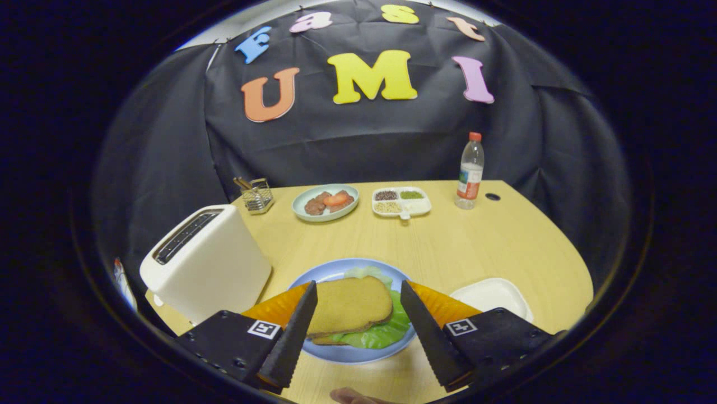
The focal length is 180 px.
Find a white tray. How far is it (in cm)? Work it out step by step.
Location: (414, 206)
Edge pixels: (372, 204), (430, 201)
Span in pixels = √((430 - 372)² + (204 - 201)²) = 58 px
Real span ≈ 16.0 cm
Distance from the camera = focal length · real span / span in pixels = 180 · 16.0 / 58 = 49.7 cm
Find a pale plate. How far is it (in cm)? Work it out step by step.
Location: (332, 188)
Edge pixels: (293, 209), (358, 196)
Span in pixels = √((358 - 293)² + (209 - 196)²) = 66 px
Real span ≈ 20.1 cm
Distance from the camera = focal length · real span / span in pixels = 180 · 20.1 / 66 = 54.8 cm
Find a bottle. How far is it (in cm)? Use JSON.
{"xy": [471, 160], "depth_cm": 38.0}
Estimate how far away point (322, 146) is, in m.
0.73
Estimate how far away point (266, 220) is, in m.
0.47
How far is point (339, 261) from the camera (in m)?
0.28
